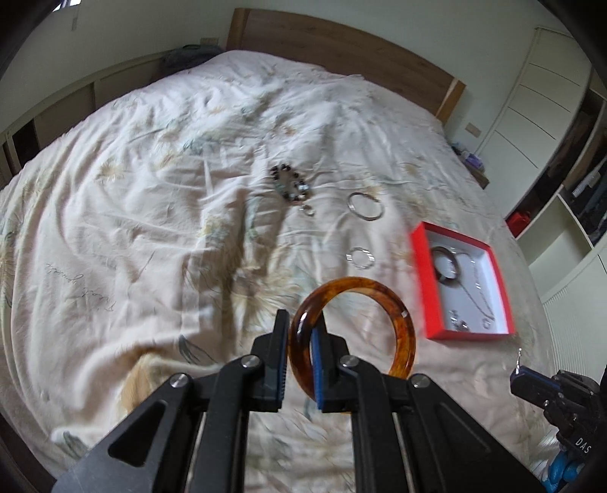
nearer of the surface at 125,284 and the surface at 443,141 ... The surface at 125,284.
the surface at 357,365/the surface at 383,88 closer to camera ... The surface at 357,365.
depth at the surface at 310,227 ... 34.5 cm.
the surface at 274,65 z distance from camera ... 102.9 cm.
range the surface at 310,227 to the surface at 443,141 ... 131.4 cm.
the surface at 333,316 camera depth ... 26.6 cm.
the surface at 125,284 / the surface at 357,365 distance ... 24.6 cm.
